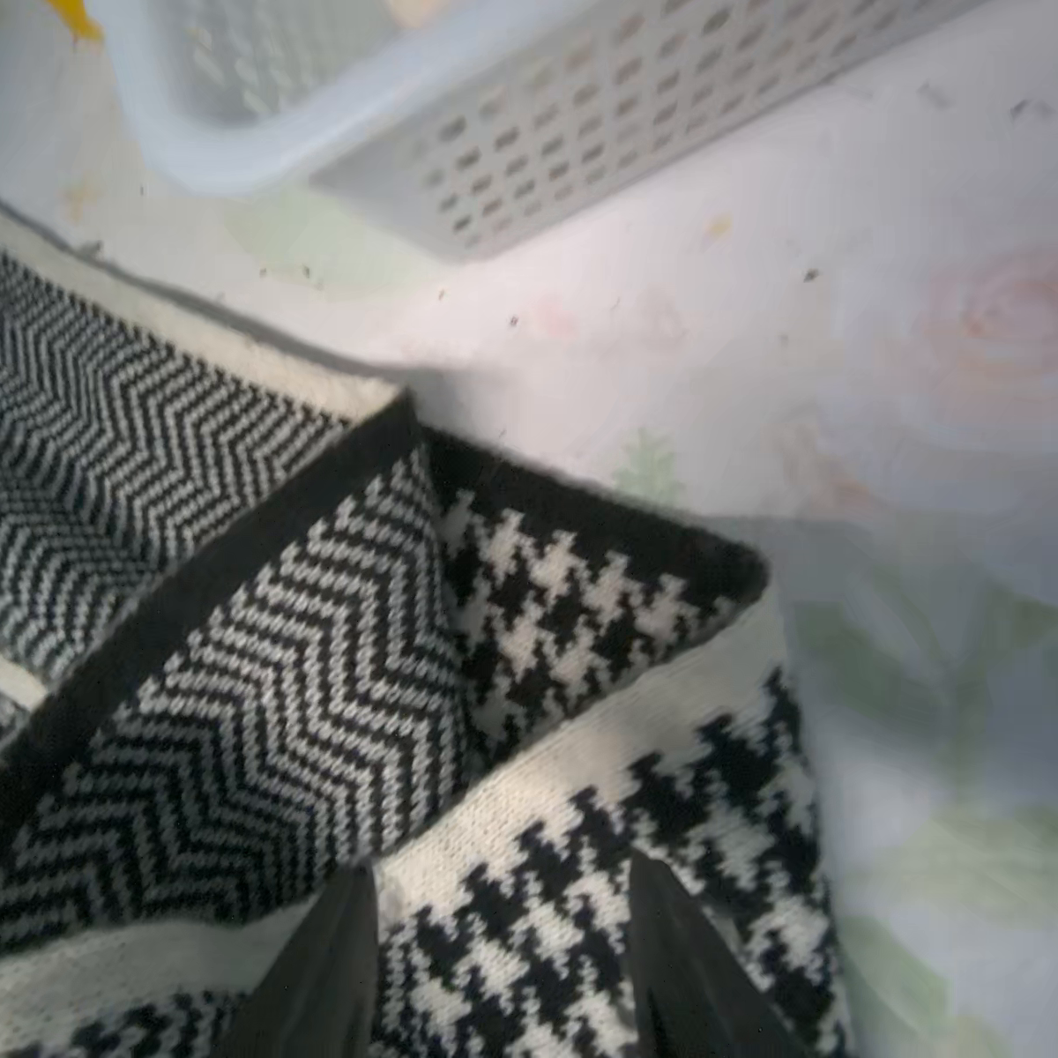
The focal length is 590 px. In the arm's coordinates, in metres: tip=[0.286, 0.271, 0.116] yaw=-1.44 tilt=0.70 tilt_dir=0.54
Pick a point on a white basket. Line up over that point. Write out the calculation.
White basket: pixel (487, 119)
Where the gripper would land: (561, 796)
Error right in the picture ≈ -0.006 m
Error up in the picture ≈ 0.150 m
Picture right, in the arm's axes = (cos(yaw), sin(yaw)) = (cos(-1.44), sin(-1.44)) = (0.130, -0.991)
Picture up, in the arm's axes = (-sin(yaw), cos(yaw)) = (0.991, 0.130)
Move = error right × picture right + error up × picture up = -0.006 × (0.130, -0.991) + 0.150 × (0.991, 0.130) = (0.148, 0.025) m
Target = tip + move = (0.286, 0.271) + (0.148, 0.025) = (0.434, 0.296) m
Distance to move = √(0.148² + 0.025²) = 0.150 m
Lined up already (within 0.02 m)? 0.150 ≥ 0.02, so no
